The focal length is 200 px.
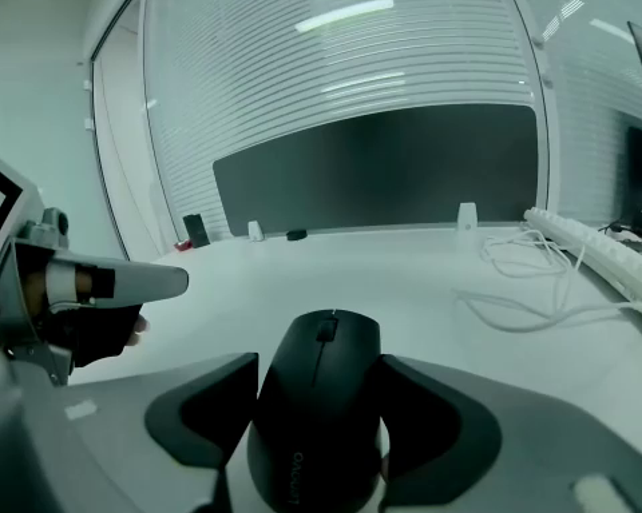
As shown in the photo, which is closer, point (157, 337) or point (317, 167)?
point (157, 337)

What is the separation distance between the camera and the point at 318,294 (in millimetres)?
253

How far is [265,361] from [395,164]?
0.396 metres

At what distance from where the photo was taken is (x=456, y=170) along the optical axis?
1.079 ft

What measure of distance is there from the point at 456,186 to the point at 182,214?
2.910ft

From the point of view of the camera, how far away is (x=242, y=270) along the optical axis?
0.376 meters

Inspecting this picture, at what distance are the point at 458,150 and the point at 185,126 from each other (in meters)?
0.787

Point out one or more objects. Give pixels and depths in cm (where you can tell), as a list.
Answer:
- black computer mouse (320, 426): 7.3 cm
- white keyboard (621, 266)
- loose white cable (528, 270)

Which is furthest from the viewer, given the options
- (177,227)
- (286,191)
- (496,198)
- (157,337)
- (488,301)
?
(177,227)

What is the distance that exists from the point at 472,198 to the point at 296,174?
15.12 inches

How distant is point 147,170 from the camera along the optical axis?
3.539 ft

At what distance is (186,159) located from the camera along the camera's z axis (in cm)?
58.6

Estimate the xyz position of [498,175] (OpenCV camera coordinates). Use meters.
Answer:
(0.342, -0.157, 0.300)

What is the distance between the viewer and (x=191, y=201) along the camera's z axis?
65.0 cm

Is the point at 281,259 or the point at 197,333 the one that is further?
the point at 281,259

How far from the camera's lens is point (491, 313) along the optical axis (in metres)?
0.157

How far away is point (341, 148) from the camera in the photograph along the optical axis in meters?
0.391

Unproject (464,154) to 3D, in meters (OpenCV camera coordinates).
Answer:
(0.272, -0.194, 0.310)
